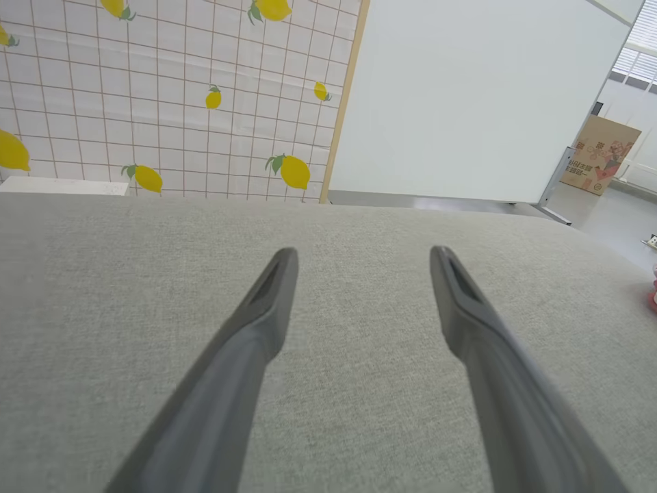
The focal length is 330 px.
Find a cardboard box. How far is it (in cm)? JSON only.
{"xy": [608, 139], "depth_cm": 208.5}
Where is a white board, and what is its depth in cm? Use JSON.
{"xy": [480, 76], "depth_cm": 106.8}
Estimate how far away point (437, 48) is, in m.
0.97
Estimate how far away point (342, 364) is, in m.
0.19
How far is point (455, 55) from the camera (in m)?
1.00
